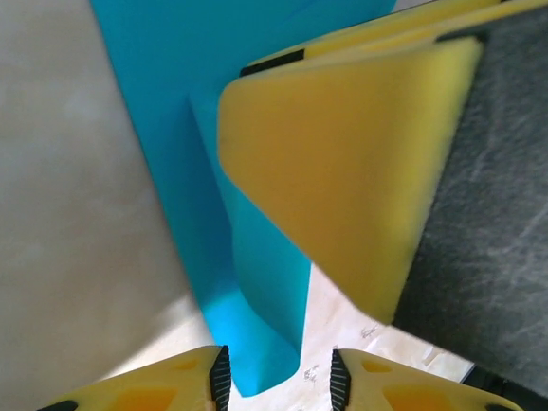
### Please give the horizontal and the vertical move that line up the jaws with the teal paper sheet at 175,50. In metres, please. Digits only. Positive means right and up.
(-0.024, +0.072)

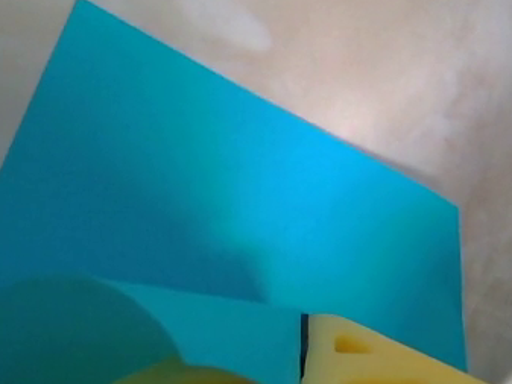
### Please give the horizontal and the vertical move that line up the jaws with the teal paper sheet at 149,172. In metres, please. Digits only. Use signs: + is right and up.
(-0.022, +0.028)

